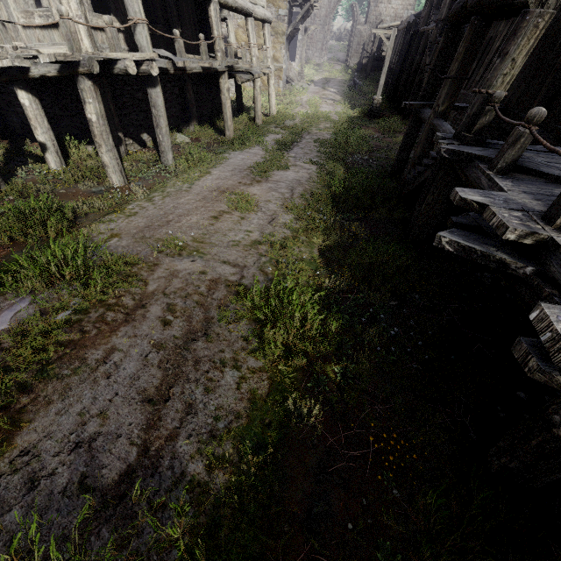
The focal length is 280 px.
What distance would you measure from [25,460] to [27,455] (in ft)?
0.14

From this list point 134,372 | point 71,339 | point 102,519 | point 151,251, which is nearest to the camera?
point 102,519

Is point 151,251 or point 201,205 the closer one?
point 151,251

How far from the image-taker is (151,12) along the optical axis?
1067 cm

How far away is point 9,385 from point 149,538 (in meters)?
2.22

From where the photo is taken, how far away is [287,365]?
3.41 m

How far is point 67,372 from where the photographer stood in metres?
3.13

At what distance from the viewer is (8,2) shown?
8.19 m

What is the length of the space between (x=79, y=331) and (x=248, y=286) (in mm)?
2313

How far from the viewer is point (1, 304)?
382 cm

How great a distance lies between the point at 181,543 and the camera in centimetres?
203

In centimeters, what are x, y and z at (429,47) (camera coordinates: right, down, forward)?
(910, -1425, 1717)

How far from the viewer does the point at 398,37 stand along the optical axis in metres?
29.9

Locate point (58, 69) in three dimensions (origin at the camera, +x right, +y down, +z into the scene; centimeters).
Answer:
(-502, -476, 633)

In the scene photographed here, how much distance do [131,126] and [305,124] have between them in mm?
9945

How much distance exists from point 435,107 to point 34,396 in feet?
30.2

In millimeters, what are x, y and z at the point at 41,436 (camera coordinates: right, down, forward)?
(-2209, 1439, 2594)

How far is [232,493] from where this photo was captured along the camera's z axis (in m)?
2.43

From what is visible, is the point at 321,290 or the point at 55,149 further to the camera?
the point at 55,149

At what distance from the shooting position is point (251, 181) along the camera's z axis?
327 inches

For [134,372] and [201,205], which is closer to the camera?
[134,372]

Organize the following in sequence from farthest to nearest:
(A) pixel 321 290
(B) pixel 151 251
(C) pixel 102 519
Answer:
1. (B) pixel 151 251
2. (A) pixel 321 290
3. (C) pixel 102 519

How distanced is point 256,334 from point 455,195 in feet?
9.88
